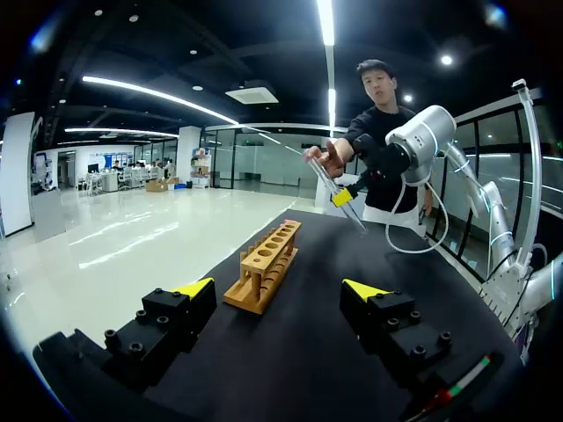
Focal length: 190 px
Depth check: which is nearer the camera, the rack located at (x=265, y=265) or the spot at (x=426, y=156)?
the rack located at (x=265, y=265)

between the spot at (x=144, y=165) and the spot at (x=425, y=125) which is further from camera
the spot at (x=144, y=165)

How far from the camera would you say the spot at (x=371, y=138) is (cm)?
roughly 32.2 cm

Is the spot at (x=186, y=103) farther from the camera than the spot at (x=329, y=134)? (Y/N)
N

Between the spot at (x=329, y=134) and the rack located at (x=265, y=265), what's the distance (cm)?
roughly 573.4 cm

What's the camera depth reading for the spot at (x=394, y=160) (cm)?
roughly 30.8 cm

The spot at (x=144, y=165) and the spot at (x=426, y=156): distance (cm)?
roughly 767.0 cm

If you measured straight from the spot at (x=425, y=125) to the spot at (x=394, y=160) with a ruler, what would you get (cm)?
roughly 13.4 cm

